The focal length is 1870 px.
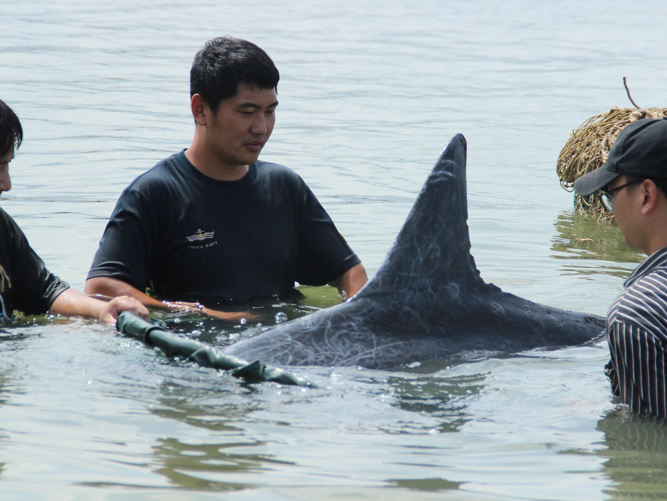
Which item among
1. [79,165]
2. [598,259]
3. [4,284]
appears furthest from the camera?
[79,165]

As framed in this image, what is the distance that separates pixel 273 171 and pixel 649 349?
4300 millimetres

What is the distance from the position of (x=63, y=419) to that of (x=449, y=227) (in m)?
1.66

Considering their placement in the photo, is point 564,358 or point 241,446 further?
point 564,358

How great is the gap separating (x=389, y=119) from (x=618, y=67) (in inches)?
539

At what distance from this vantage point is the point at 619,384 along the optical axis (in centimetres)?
639

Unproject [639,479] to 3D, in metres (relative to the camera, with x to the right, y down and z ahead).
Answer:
(1.00, 0.74, 6.10)

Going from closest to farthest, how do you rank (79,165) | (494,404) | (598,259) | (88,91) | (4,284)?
1. (494,404)
2. (4,284)
3. (598,259)
4. (79,165)
5. (88,91)

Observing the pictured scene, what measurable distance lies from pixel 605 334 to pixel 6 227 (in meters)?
2.81

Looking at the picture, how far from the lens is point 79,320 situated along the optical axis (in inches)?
347

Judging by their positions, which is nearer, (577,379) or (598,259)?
(577,379)

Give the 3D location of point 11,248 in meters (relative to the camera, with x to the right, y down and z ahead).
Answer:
(-1.51, -0.01, 8.76)

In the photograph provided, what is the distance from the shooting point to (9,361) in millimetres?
7860

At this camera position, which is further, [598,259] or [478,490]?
[598,259]

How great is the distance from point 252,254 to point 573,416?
2914mm

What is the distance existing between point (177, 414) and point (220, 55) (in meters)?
2.94

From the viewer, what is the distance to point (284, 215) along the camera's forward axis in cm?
981

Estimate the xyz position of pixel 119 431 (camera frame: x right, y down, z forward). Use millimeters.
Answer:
(-738, 624, 6450)

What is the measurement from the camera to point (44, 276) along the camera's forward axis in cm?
908

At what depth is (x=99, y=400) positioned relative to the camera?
7.04m

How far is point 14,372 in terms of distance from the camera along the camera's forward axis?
763 centimetres

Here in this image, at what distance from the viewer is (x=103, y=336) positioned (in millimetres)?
8373

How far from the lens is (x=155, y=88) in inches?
1130
